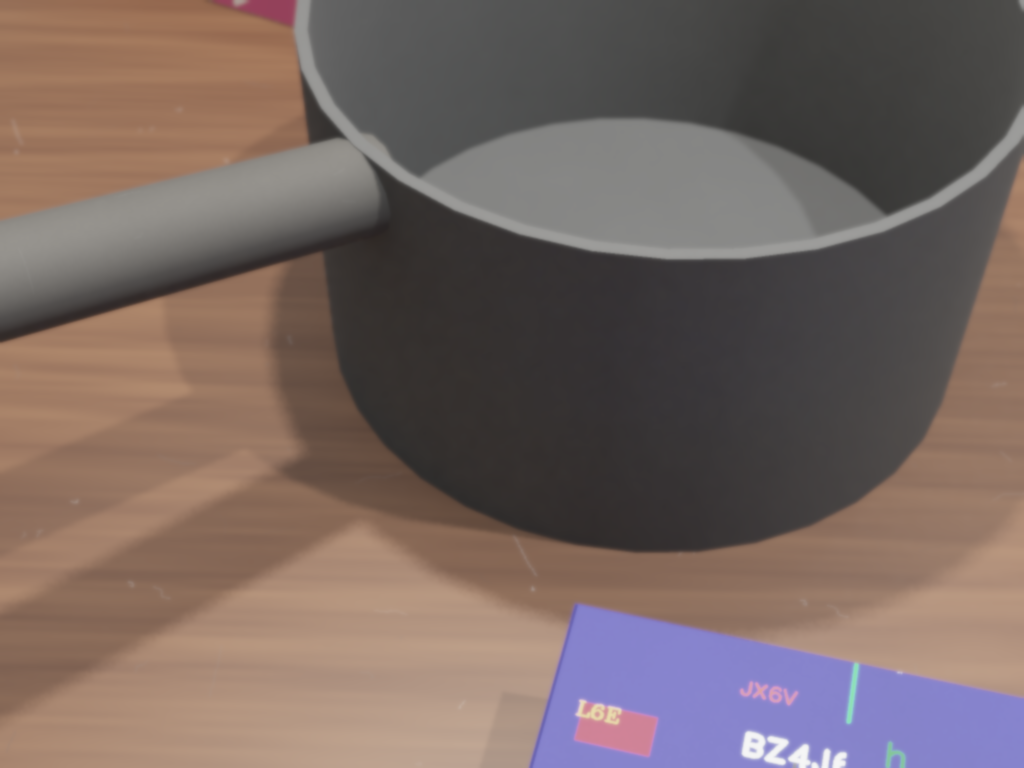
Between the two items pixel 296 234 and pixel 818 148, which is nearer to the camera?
pixel 296 234

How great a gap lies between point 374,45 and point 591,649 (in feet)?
0.599

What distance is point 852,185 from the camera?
486mm

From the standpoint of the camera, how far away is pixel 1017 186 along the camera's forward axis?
0.494 m

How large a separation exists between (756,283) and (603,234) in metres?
0.140

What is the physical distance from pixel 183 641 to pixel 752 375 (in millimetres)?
140

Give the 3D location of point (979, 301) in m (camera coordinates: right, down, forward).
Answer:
(0.127, -0.022, 0.460)

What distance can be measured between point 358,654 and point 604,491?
0.066 m

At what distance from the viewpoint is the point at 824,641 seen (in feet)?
1.253

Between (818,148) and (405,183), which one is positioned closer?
(405,183)

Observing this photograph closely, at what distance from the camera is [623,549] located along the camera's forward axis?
1.307 ft

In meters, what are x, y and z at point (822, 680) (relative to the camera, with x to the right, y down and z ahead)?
(0.061, 0.058, 0.331)

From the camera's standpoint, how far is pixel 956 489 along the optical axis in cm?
41.4

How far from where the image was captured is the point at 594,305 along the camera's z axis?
1.118 feet

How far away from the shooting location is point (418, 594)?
39.0cm

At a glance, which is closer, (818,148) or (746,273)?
(746,273)

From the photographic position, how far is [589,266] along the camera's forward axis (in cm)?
33.3

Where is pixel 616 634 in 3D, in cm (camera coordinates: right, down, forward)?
(2.1, 5.0, 33.8)

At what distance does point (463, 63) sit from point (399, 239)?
5.20 inches

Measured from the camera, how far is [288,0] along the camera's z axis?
53.8 centimetres

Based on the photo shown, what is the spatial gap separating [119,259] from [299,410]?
116 mm
